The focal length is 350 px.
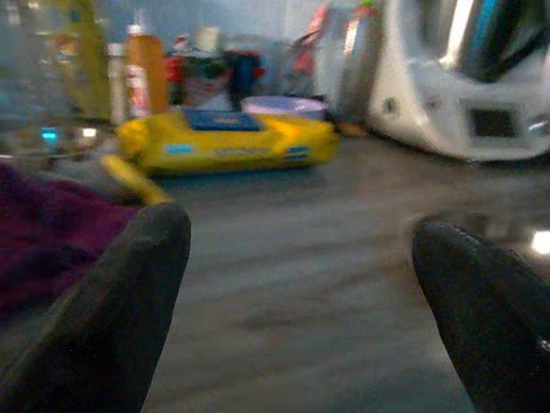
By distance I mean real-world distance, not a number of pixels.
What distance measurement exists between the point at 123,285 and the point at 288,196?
12.41 inches

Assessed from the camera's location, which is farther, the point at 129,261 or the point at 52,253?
the point at 52,253

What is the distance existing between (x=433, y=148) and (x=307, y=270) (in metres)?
0.38

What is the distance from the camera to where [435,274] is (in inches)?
3.53

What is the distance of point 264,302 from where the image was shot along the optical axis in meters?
0.22

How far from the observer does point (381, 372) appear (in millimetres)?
184

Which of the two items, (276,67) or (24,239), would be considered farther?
(276,67)

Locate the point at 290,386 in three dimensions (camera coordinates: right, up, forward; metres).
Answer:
(0.005, -0.088, 0.173)

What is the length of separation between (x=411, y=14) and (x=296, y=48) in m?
0.21

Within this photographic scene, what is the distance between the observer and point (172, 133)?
0.36 meters

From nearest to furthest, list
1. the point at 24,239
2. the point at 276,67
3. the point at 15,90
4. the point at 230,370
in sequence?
the point at 230,370, the point at 24,239, the point at 15,90, the point at 276,67

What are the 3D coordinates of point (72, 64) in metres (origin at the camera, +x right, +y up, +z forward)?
(-0.327, 0.229, 0.542)

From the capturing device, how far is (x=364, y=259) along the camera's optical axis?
0.28 m

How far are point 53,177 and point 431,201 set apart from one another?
1.283ft

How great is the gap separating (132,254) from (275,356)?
140 mm

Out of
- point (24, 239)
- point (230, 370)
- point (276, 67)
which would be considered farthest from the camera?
point (276, 67)

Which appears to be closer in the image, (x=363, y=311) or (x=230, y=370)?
(x=230, y=370)

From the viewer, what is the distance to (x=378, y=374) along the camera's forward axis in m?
0.18

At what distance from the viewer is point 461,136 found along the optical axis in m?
0.53

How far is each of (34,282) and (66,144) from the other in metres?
0.28

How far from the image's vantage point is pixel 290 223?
32.1 cm

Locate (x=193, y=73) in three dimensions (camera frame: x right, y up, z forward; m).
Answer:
(-0.133, 0.211, 0.536)

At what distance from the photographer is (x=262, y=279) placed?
0.806 feet
